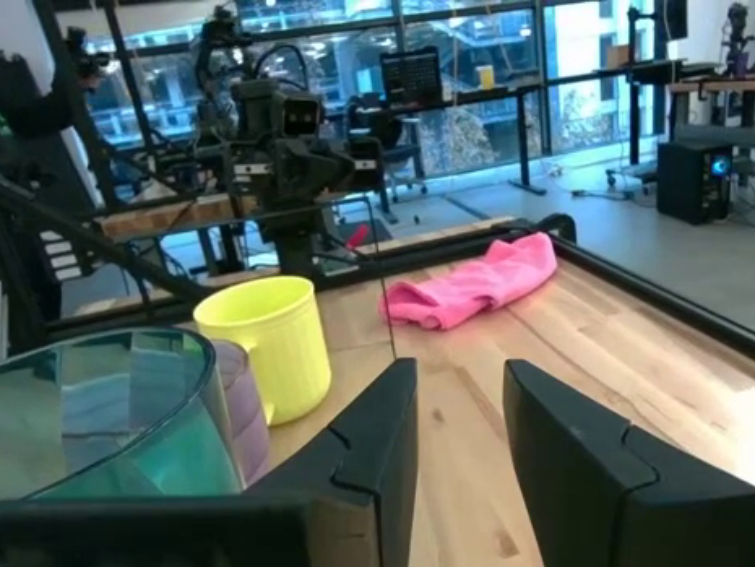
<question>How far ahead of the fingertips, in the direction they point, is the yellow mug at pixel (286, 359) (inches)?</question>
<answer>9.2 inches.</answer>
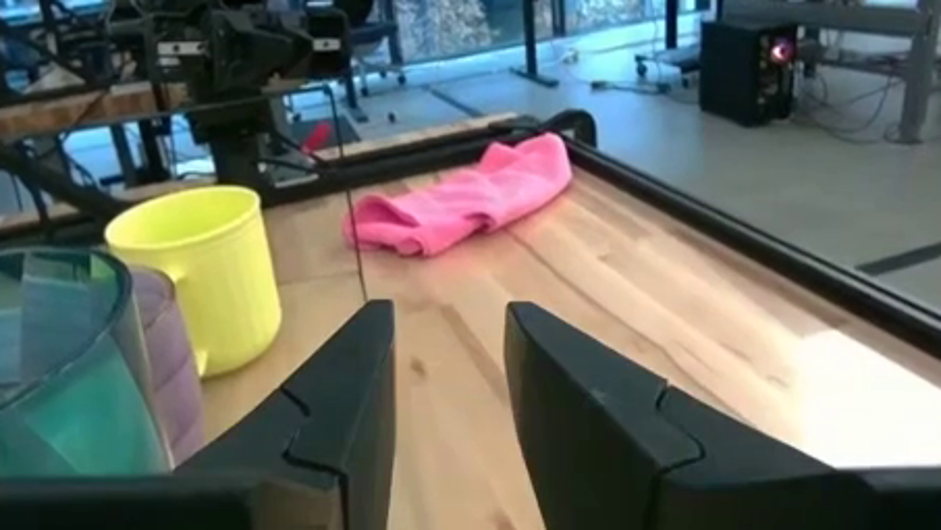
<question>How far ahead of the fingertips, in the direction they point, is the yellow mug at pixel (200, 254) (inches)?</question>
<answer>9.0 inches.</answer>
